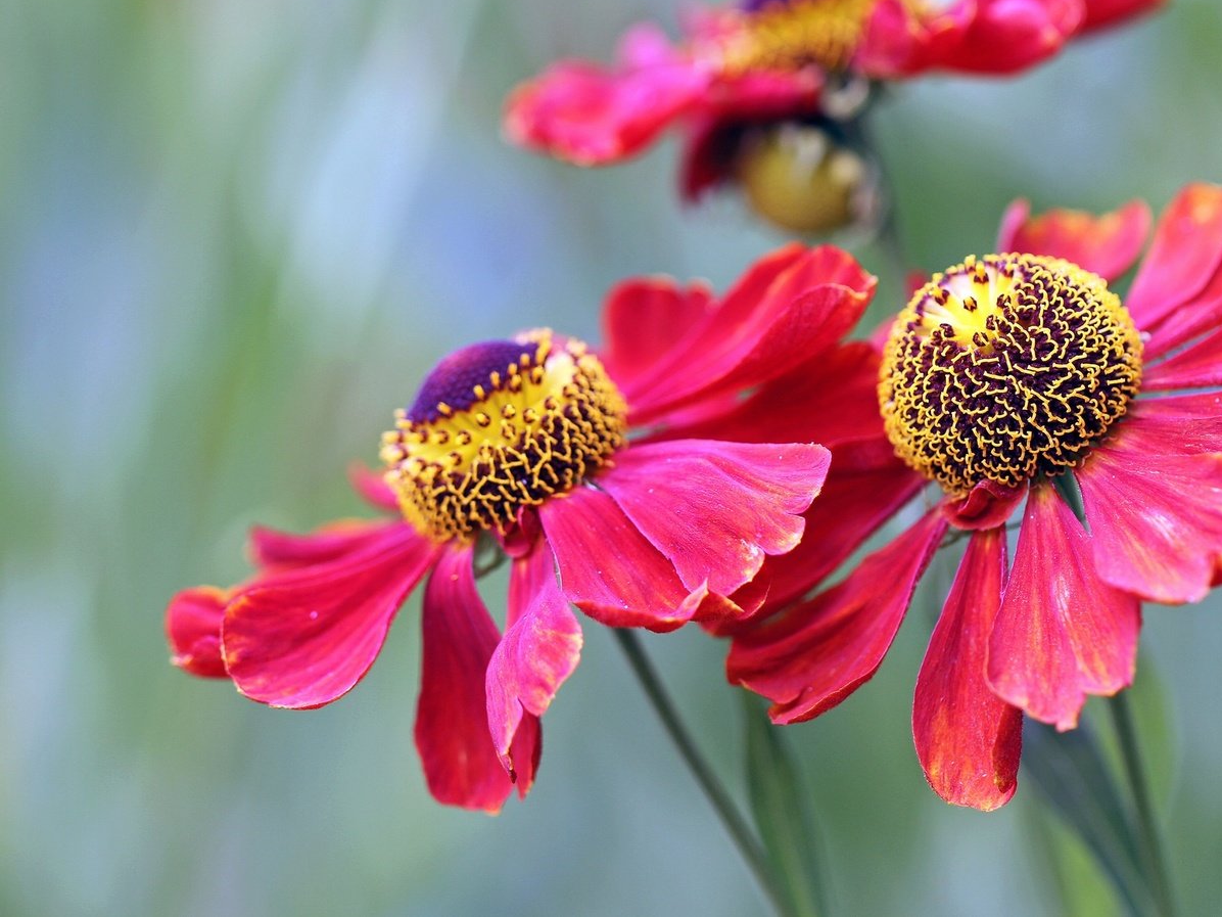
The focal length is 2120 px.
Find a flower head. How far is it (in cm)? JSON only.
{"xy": [550, 509], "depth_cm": 15.6}
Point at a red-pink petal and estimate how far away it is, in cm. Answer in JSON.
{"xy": [962, 692], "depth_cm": 13.8}
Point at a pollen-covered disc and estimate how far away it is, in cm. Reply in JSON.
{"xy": [1005, 370], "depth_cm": 14.8}
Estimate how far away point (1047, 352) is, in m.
0.15
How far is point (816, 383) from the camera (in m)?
0.16
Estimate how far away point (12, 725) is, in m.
0.28
